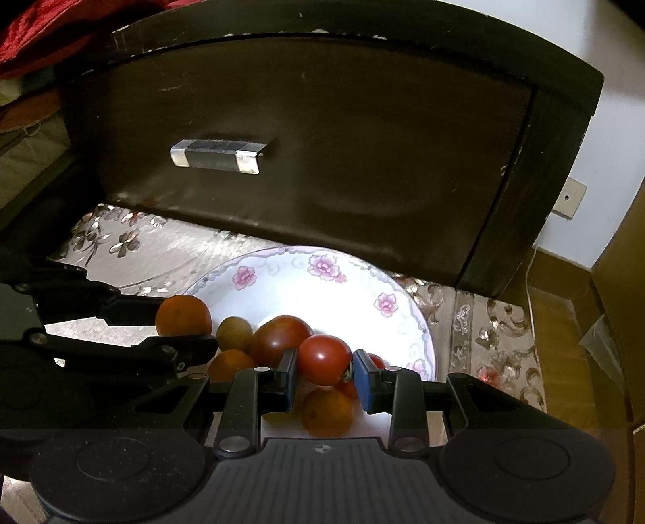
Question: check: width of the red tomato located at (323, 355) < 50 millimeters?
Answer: yes

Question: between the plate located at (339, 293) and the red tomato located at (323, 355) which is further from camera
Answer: plate

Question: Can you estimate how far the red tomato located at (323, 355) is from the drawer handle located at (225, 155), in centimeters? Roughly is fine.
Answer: 17

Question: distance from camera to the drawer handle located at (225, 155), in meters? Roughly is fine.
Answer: 0.21

